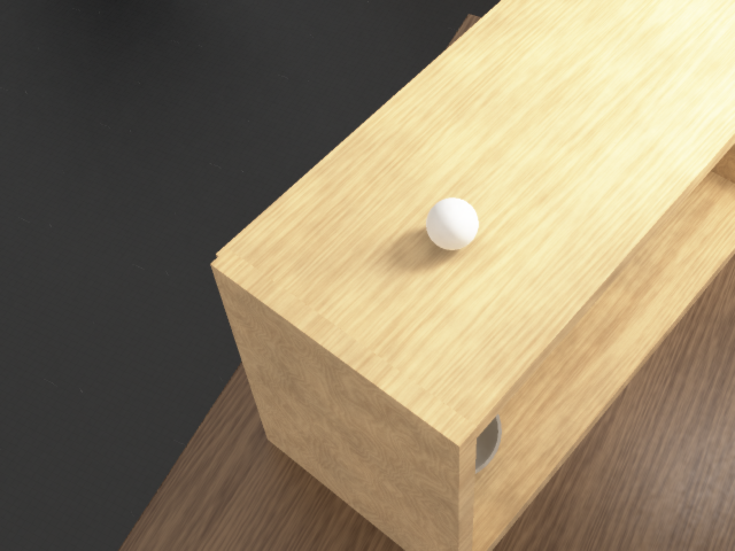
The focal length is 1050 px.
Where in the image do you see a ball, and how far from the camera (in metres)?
(451, 224), 0.701 metres

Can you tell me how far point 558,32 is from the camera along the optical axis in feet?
2.77

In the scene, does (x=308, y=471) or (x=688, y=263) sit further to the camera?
(x=688, y=263)

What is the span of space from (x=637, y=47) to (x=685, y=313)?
11.56 inches

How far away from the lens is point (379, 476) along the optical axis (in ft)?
2.62

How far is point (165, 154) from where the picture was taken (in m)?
2.12

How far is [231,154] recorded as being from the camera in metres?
2.11

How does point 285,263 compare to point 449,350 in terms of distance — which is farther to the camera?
point 285,263

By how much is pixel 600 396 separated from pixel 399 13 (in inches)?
60.66

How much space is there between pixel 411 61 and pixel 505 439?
4.696 feet

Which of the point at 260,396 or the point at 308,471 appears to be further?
the point at 308,471

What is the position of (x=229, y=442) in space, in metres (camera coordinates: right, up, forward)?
(-0.127, -0.153, 0.961)

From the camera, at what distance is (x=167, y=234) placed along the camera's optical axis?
2.00 meters

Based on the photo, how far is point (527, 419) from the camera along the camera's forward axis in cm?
93.5

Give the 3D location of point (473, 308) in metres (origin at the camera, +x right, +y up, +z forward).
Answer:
(0.071, -0.022, 0.700)

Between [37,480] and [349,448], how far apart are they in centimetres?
108.1

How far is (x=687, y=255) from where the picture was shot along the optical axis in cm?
102.5

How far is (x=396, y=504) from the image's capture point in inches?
32.18
